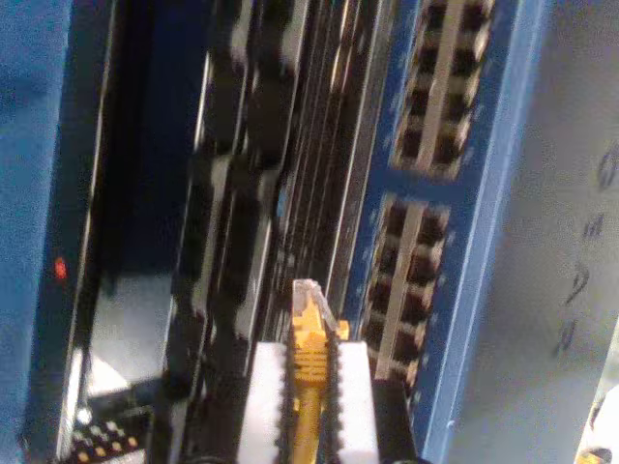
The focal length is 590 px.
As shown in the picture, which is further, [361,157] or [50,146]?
[50,146]

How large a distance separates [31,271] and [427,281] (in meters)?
0.27

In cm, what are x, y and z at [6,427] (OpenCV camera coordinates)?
(-19.7, 12.6, 37.6)

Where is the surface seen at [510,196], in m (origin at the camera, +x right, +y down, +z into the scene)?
(0.065, -0.011, 0.198)

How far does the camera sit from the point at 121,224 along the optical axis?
0.36m

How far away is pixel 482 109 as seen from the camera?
0.18 meters

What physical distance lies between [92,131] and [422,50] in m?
0.22

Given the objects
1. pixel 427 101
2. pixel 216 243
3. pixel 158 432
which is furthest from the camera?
pixel 158 432

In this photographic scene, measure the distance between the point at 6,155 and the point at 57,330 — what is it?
0.355ft

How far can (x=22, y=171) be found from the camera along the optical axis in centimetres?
33.9

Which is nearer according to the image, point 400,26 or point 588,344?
point 400,26

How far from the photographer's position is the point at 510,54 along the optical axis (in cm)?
17.8

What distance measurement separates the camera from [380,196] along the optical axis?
0.20m

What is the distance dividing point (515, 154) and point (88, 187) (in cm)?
24.5

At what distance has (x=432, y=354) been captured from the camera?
0.635ft

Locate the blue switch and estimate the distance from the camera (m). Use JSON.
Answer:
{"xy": [464, 193], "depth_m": 0.186}

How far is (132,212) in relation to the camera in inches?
14.20

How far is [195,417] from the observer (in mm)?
256

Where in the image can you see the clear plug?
(311, 301)
